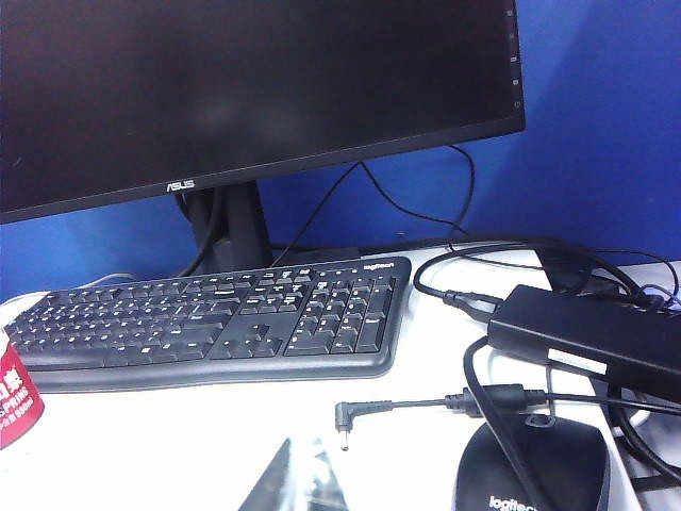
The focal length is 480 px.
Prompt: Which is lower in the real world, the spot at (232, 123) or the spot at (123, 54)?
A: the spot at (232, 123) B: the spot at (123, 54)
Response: A

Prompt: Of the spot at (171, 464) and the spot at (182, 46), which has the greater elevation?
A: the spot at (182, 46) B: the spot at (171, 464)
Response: A

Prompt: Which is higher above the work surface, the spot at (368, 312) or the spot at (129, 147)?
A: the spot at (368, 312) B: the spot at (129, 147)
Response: B

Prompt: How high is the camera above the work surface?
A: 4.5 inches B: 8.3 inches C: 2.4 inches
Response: B

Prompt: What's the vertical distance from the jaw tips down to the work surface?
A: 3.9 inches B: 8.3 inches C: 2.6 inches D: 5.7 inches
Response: D

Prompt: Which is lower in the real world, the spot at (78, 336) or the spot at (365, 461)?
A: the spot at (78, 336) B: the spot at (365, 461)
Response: B

